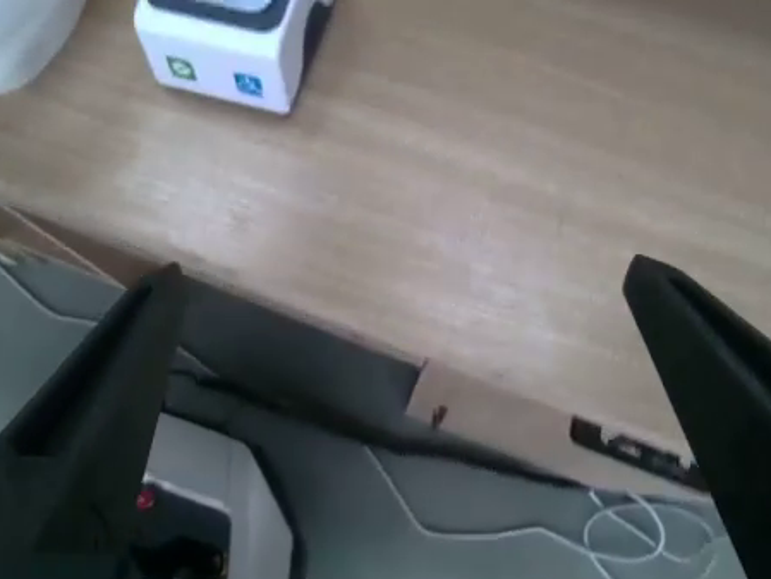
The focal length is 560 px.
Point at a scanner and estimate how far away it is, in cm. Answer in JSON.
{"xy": [229, 42], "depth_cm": 31.5}
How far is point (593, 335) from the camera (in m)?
0.323
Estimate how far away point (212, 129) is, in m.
0.362
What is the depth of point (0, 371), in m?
1.085
